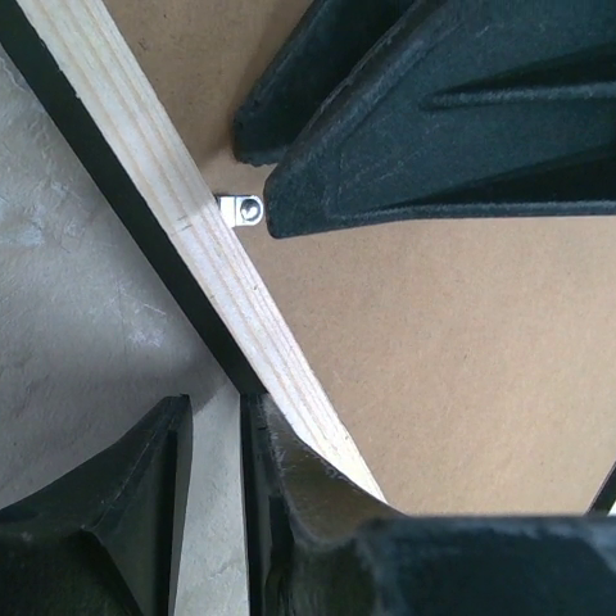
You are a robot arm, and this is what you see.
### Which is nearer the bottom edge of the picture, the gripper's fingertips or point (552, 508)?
Point (552, 508) is nearer the bottom of the picture than the gripper's fingertips.

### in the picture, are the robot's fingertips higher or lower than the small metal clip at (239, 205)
The robot's fingertips are lower in the picture.

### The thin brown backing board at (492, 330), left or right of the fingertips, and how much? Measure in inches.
Around 4.3 in right.

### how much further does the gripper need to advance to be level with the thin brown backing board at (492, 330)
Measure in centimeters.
Roughly 6.4 cm ahead of the tips.

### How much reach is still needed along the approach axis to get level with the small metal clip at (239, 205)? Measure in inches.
I'd say 1.2 in.

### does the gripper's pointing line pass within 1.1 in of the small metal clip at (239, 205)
no

